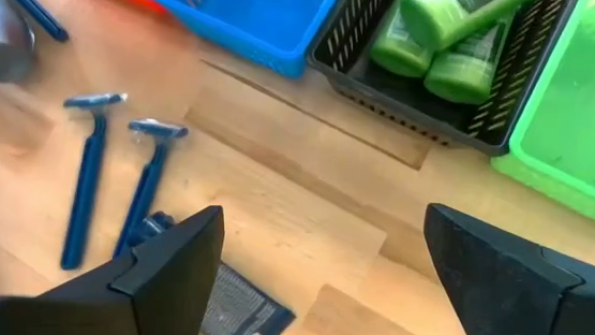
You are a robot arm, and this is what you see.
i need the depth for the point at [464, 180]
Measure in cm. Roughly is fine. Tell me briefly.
Estimated at 22 cm.
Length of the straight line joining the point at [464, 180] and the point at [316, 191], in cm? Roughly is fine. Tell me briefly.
They're about 9 cm apart.
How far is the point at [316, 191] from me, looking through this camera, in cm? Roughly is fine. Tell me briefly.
Around 22 cm.
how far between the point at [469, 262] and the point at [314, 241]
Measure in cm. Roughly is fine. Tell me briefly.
It's about 14 cm.
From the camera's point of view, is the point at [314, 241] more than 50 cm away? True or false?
false
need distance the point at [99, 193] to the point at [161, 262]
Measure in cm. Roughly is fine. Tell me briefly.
Around 19 cm, point to point.
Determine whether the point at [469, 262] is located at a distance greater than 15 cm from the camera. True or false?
false
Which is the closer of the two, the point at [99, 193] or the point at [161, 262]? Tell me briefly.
The point at [161, 262] is nearer the lens.
